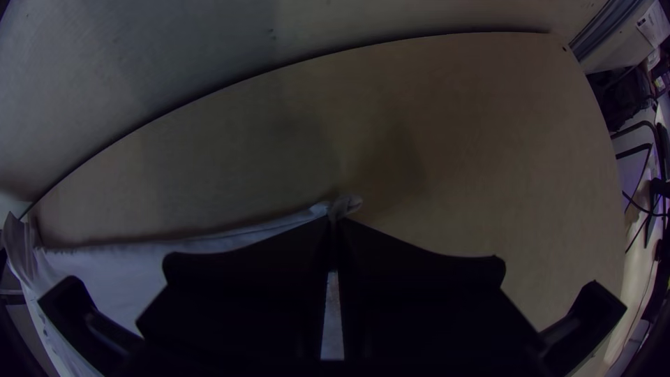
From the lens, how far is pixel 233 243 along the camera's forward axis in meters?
0.11

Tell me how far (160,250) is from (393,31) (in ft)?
0.67

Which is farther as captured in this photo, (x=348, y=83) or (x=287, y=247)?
(x=348, y=83)

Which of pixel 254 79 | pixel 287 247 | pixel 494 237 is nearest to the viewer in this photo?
pixel 287 247

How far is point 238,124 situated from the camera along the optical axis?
0.413 feet

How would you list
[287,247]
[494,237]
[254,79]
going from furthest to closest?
1. [254,79]
2. [494,237]
3. [287,247]

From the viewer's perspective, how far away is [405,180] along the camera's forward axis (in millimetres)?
117

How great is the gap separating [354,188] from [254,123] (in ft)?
0.21

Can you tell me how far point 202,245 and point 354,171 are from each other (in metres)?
0.09

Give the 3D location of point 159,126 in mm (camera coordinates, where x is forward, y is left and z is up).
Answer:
(128, 116, 22)

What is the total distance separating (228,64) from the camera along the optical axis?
0.13 metres

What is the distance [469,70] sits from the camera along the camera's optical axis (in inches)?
5.18

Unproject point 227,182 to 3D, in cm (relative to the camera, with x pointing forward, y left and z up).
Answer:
(11.9, 5.7, -1.2)

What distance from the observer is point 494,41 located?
0.14 metres

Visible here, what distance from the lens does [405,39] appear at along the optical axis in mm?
136

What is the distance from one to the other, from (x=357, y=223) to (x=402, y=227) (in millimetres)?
37

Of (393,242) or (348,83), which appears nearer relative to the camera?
(393,242)

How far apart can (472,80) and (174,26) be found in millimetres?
177

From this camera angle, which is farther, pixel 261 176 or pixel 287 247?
pixel 261 176

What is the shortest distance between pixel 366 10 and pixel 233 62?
8.8 cm

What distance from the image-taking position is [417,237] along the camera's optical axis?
11.1 cm

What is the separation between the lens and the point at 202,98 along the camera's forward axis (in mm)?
131

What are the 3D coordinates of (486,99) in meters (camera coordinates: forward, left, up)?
(0.127, -0.097, 0.038)
